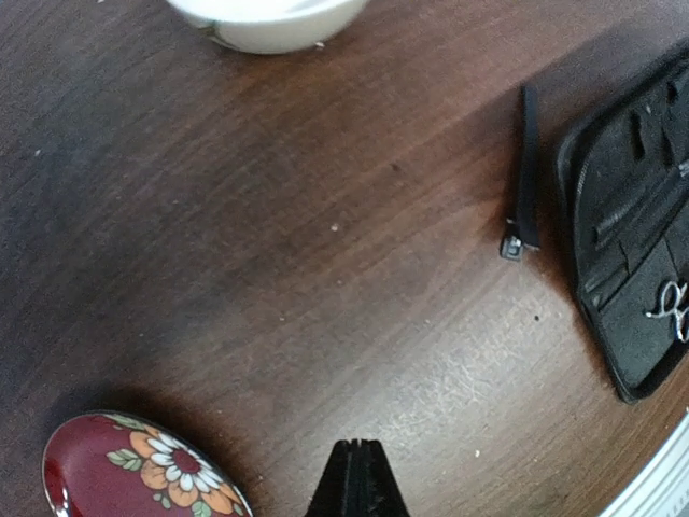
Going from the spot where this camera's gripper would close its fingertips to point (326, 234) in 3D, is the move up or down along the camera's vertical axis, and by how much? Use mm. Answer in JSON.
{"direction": "up", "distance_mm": 71}

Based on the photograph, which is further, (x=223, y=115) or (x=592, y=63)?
(x=592, y=63)

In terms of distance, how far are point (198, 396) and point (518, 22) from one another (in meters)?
0.32

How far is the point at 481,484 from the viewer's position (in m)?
0.20

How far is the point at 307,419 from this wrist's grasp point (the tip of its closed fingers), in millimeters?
104

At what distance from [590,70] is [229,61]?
0.25 meters

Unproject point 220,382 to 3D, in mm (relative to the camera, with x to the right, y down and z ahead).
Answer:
(-74, 63, 185)

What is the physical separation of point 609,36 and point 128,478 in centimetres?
48.4

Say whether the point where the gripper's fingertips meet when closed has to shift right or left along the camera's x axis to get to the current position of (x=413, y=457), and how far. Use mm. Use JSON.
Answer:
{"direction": "right", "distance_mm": 35}

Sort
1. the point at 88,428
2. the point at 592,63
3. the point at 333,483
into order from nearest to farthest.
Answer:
the point at 333,483 < the point at 88,428 < the point at 592,63

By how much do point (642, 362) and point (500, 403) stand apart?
4.83 inches

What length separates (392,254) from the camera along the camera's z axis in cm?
19.2

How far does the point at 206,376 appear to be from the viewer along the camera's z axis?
7.25 inches

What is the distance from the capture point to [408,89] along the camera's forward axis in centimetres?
19.3

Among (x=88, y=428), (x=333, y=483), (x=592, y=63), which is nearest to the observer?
(x=333, y=483)

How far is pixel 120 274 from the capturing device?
179 millimetres

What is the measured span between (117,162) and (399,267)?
17.7 cm

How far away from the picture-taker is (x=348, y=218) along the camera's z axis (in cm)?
19.0

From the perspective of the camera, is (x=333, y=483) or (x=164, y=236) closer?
(x=333, y=483)

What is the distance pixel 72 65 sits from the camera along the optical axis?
17.3 centimetres

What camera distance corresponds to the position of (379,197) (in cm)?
19.1

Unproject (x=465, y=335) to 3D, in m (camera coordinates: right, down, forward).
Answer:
(0.063, 0.037, 0.196)

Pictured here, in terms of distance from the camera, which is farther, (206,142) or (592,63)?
(592,63)

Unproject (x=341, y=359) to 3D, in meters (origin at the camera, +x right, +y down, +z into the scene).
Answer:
(-0.006, 0.048, 0.190)

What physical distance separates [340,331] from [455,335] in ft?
0.21

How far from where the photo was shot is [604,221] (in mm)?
177

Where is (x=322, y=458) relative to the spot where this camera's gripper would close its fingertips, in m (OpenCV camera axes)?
(-0.019, 0.056, 0.097)
